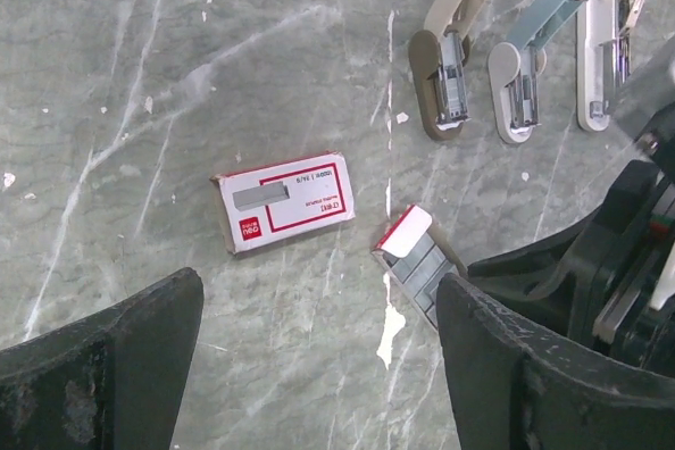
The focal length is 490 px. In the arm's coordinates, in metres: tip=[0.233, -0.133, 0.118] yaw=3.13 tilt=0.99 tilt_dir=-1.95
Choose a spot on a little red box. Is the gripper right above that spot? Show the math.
Little red box: pixel (286, 199)
Where the gripper would land: (216, 255)
Error right in the image ≈ 0.031 m
Error up in the image ≈ 0.028 m
Image right, in the arm's axes = (cos(yaw), sin(yaw)) = (cos(3.13), sin(3.13)) = (-1.000, 0.012)
Image up, in the arm's axes = (-sin(yaw), cos(yaw)) = (-0.012, -1.000)
Move = error right * image right + error up * image up = 0.031 * (-1.000, 0.012) + 0.028 * (-0.012, -1.000) = (-0.031, -0.028) m
Target = tip + move = (0.233, -0.133) + (-0.031, -0.028) = (0.202, -0.161) m
Length of the move = sqrt((-0.031)^2 + (-0.028)^2) = 0.042 m
Lined up (within 0.02 m)? 0.042 >= 0.02, so no
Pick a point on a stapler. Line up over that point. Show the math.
Stapler: pixel (440, 46)
Where the gripper would land: (216, 255)
Error right in the image ≈ 0.120 m
Error up in the image ≈ 0.119 m
Image right, in the arm's axes = (cos(yaw), sin(yaw)) = (cos(3.13), sin(3.13)) = (-1.000, 0.012)
Image up, in the arm's axes = (-sin(yaw), cos(yaw)) = (-0.012, -1.000)
Move = error right * image right + error up * image up = 0.120 * (-1.000, 0.012) + 0.119 * (-0.012, -1.000) = (-0.121, -0.118) m
Target = tip + move = (0.233, -0.133) + (-0.121, -0.118) = (0.112, -0.251) m
Length of the move = sqrt((-0.121)^2 + (-0.118)^2) = 0.169 m
Lined up before the move (within 0.02 m)? 0.169 >= 0.02, so no
